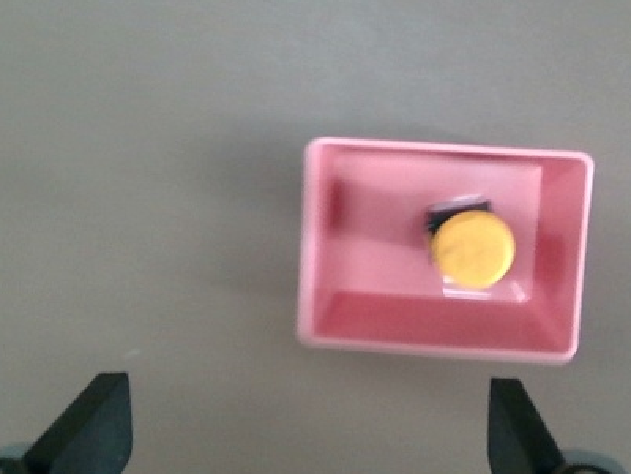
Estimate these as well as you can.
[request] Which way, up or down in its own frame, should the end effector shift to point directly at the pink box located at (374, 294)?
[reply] down
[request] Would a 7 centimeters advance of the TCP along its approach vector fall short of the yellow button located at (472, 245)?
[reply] yes
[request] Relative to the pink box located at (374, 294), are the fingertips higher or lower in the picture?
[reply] lower
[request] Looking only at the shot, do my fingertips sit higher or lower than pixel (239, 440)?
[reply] higher
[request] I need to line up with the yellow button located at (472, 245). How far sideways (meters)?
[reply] 0.070 meters to the right
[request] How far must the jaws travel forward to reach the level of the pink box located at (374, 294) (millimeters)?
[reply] 221 millimeters
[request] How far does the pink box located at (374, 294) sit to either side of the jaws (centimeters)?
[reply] 2.5 centimeters to the right
